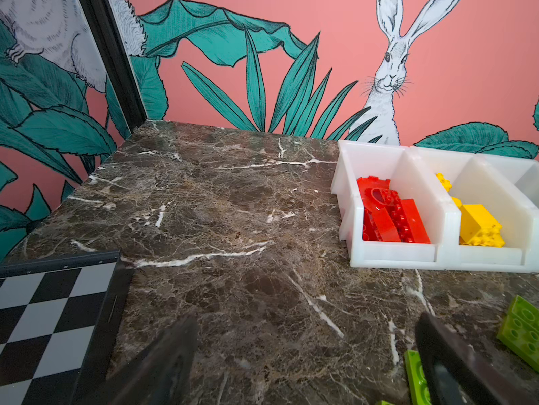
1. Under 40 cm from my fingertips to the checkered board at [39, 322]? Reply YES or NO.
YES
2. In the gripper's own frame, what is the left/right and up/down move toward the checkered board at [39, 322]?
left 20.8 cm / down 7.7 cm
